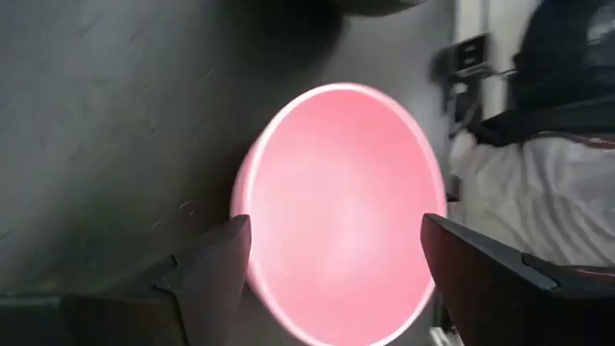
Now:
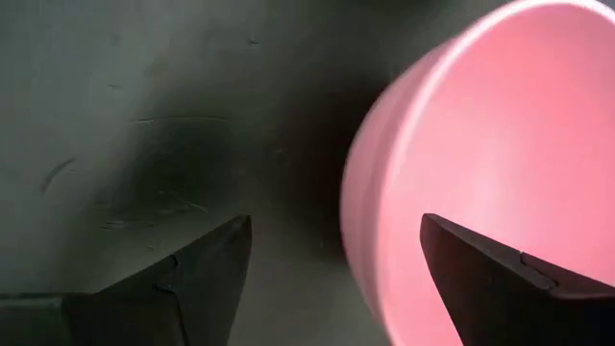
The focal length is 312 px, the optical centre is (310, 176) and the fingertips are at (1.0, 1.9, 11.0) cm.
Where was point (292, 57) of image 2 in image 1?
[185, 135]
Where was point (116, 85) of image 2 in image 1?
[43, 171]
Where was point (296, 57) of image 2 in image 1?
[188, 135]
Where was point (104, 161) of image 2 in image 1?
[36, 230]
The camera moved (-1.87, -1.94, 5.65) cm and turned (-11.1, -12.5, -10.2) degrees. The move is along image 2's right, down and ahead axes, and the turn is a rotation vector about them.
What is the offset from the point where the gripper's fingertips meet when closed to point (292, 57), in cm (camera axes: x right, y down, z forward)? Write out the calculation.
Match in image 1: (185, 135)
Lens distortion: small
Corrected for the turn = (185, 135) rotated by (11.1, 12.5, 10.2) degrees = (269, 60)
Parallax in x = 269 - 292 = -23 px
Pixels from centre = 269 - 310 = -41 px
Depth = (focal length · move right - pixels from centre · move ahead) / parallax = (312 · (-1.87) - (-41) · 5.65) / (-23) = (-583.44 - (-231.65)) / (-23) = -351.79 / (-23) = 15.3 cm
Right of the camera = (x - centre x) · depth / focal length = (292 - 310) · 15.3 / 312 = -0.9 cm
Down from the camera = (y - centre y) · depth / focal length = (57 - 176) · 15.3 / 312 = -5.8 cm
From the fingertips = (right, down, depth) - fingertips = (-0.9, -5.8, 15.3) - (1.0, 1.9, 11.0) = (-1.9, -7.7, 4.3) cm
Would closing now pinch that exact spot? no
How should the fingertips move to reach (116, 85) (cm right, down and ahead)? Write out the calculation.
Match in image 1: (43, 171)
Lens distortion: small
Corrected for the turn = (43, 171) rotated by (11.1, 12.5, 10.2) degrees = (146, 78)
Parallax in x = 146 - 116 = 30 px
Pixels from centre = 146 - 310 = -164 px
Depth = (focal length · move right - pixels from centre · move ahead) / parallax = (312 · (-1.87) - (-164) · 5.65) / 30 = (-583.44 - (-926.6)) / 30 = 343.16 / 30 = 11.4 cm
Right of the camera = (x - centre x) · depth / focal length = (116 - 310) · 11.4 / 312 = -7.1 cm
Down from the camera = (y - centre y) · depth / focal length = (85 - 176) · 11.4 / 312 = -3.3 cm
From the fingertips = (right, down, depth) - fingertips = (-7.1, -3.3, 11.4) - (1.0, 1.9, 11.0) = (-8.1, -5.2, 0.4) cm
Would closing now pinch that exact spot? no
